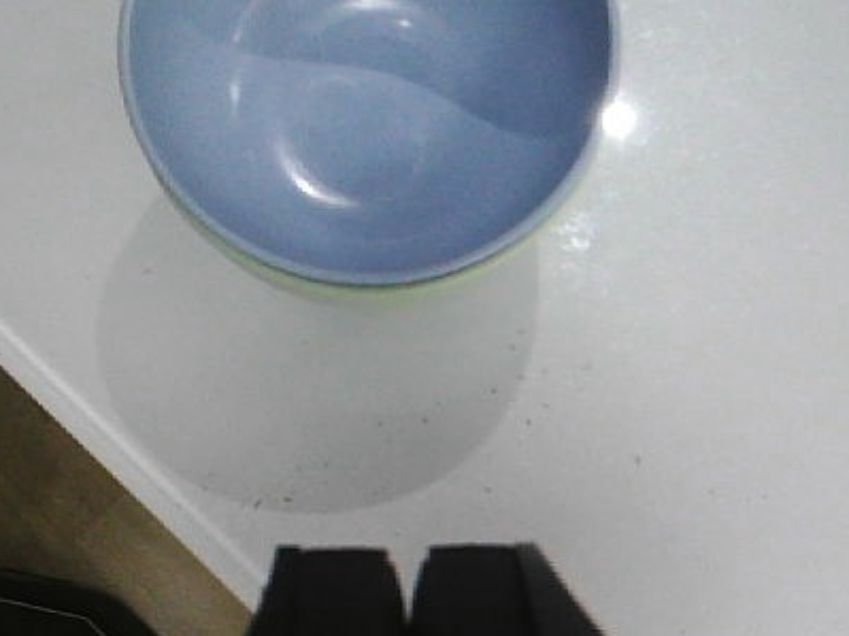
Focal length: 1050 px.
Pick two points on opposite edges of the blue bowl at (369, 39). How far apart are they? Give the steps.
Real size ≈ 13.2 cm
Opposite edges: (122, 71), (609, 71)
Apparent size = 609 - 122 = 487 px
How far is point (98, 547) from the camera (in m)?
1.037
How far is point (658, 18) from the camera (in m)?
0.374
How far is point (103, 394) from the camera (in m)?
0.328
